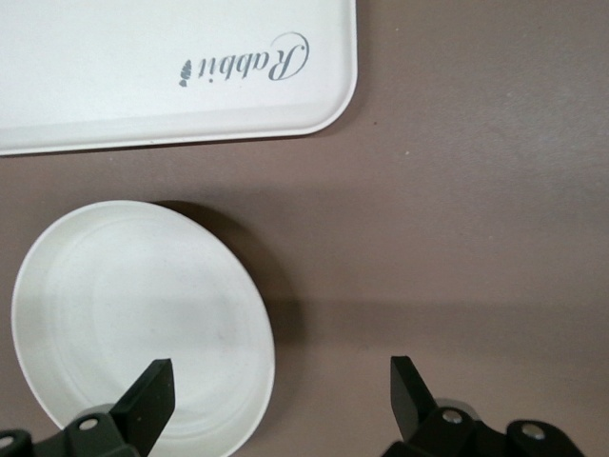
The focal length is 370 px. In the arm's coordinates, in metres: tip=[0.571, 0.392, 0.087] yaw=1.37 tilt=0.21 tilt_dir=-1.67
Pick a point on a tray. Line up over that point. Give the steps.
Tray: at (171, 67)
Going straight down, the gripper lands at: (316, 301)
Offset right in the picture ≈ -0.094 m
Offset up in the picture ≈ 0.156 m
Picture right, in the arm's axes = (cos(yaw), sin(yaw)) = (cos(1.37), sin(1.37)) = (0.199, 0.980)
Picture up, in the arm's axes = (-sin(yaw), cos(yaw)) = (-0.980, 0.199)
Move = offset right · picture right + offset up · picture up = -0.094 · (0.199, 0.980) + 0.156 · (-0.980, 0.199) = (-0.172, -0.061) m
New position = tip + move = (0.571, 0.392) + (-0.172, -0.061) = (0.399, 0.331) m
Distance to move = √((-0.172)² + (-0.061)²) = 0.182 m
Lined up before the move (within 0.02 m)? 0.182 ≥ 0.02, so no
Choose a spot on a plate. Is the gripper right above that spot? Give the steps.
Plate: at (143, 319)
Going straight down, the gripper lands at: (316, 301)
Offset right in the picture ≈ -0.130 m
Offset up in the picture ≈ -0.019 m
Picture right, in the arm's axes = (cos(yaw), sin(yaw)) = (cos(1.37), sin(1.37)) = (0.199, 0.980)
Picture up, in the arm's axes = (-sin(yaw), cos(yaw)) = (-0.980, 0.199)
Move = offset right · picture right + offset up · picture up = -0.130 · (0.199, 0.980) + (-0.019) · (-0.980, 0.199) = (-0.007, -0.131) m
New position = tip + move = (0.571, 0.392) + (-0.007, -0.131) = (0.564, 0.261) m
Distance to move = √((-0.007)² + (-0.131)²) = 0.131 m
Lined up (within 0.02 m)? 0.131 ≥ 0.02, so no
